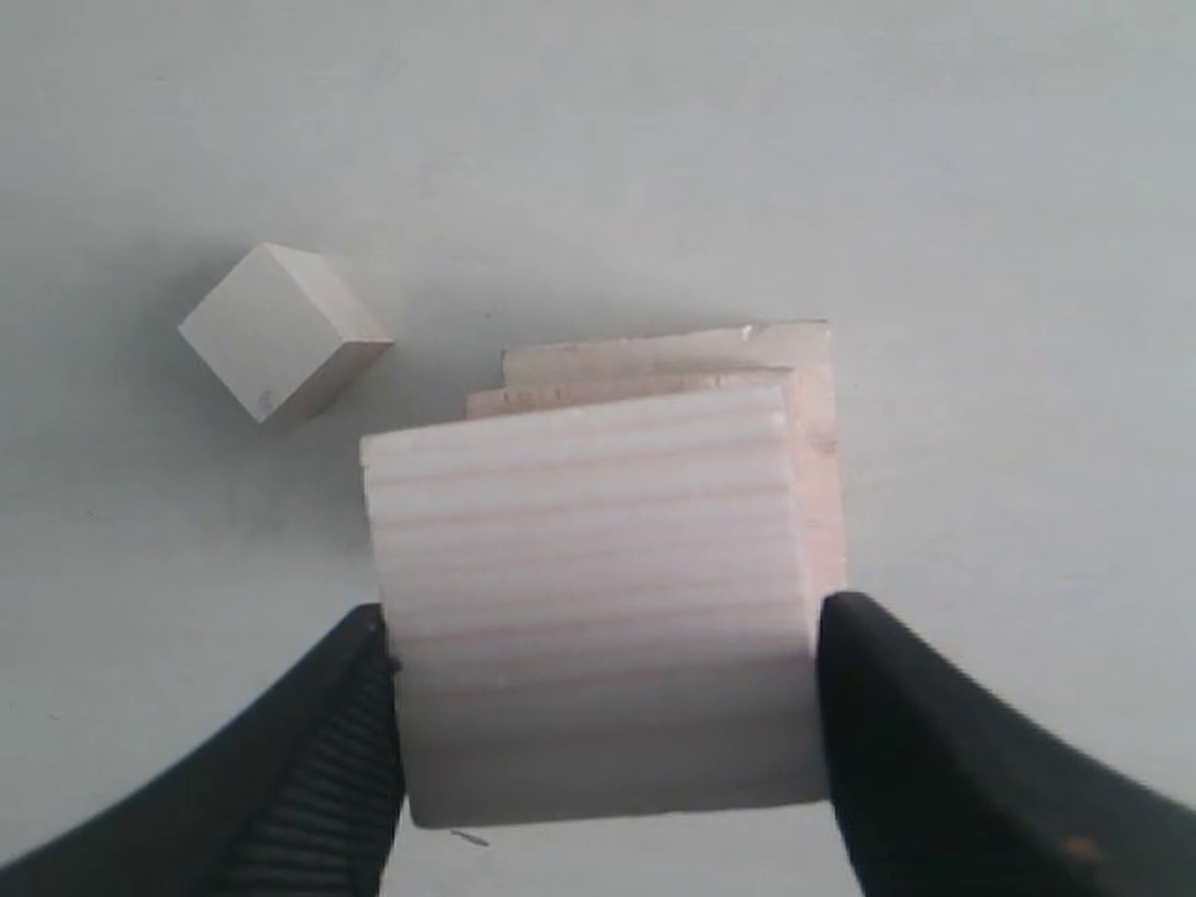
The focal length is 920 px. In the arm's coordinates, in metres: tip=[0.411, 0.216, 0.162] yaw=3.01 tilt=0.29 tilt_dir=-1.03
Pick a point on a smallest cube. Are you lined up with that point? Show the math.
Smallest cube: pixel (281, 331)
Spot straight below the gripper: (607, 671)
Gap right in the image ≈ -0.126 m
Gap up in the image ≈ 0.035 m
Image right, in the arm's axes = (cos(yaw), sin(yaw)) = (cos(3.01), sin(3.01)) = (-0.991, 0.131)
Image up, in the arm's axes = (-sin(yaw), cos(yaw)) = (-0.131, -0.991)
Move = gap right * image right + gap up * image up = -0.126 * (-0.991, 0.131) + 0.035 * (-0.131, -0.991) = (0.120, -0.051) m
New position = tip + move = (0.411, 0.216) + (0.120, -0.051) = (0.531, 0.165) m
Length of the move = sqrt(0.120^2 + (-0.051)^2) = 0.130 m
Lined up (within 0.02 m)? 0.130 >= 0.02, so no
